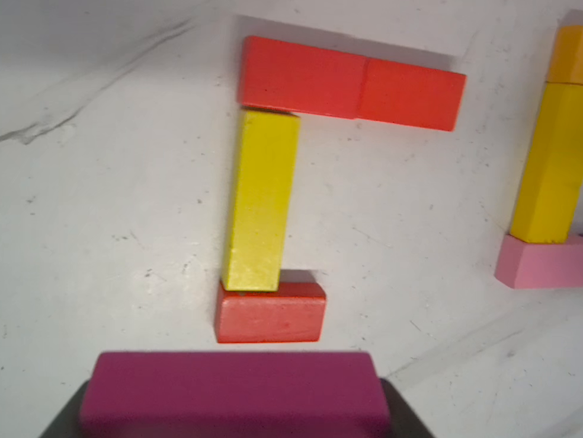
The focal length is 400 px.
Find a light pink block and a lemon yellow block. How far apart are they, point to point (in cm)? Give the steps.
Light pink block: pixel (530, 264), depth: about 25.0 cm
Lemon yellow block: pixel (570, 105), depth: about 22.9 cm
Difference across the image: about 9.0 cm
Depth difference = 25.0 - 22.9 = 2.1 cm
Total distance = sqrt(difference across the image^2 + depth difference^2) = sqrt(9.0^2 + 2.1^2) = 9.2 cm
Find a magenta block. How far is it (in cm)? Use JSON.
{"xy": [195, 422], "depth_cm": 7.9}
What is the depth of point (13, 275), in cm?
20.2
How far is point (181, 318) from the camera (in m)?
0.227
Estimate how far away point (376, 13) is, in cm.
20.8
